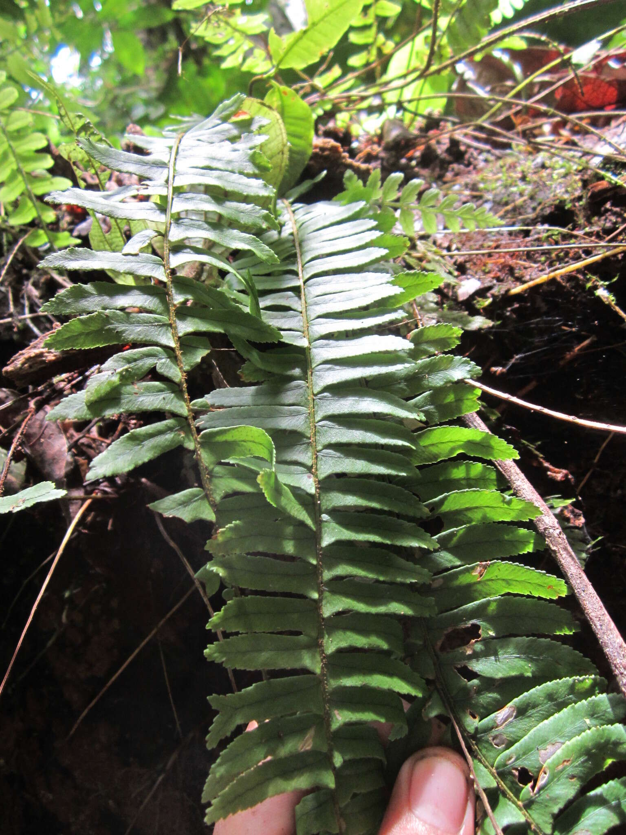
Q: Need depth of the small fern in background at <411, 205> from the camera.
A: 0.230 m
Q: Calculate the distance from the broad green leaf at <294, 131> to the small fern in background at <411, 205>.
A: 0.054 m
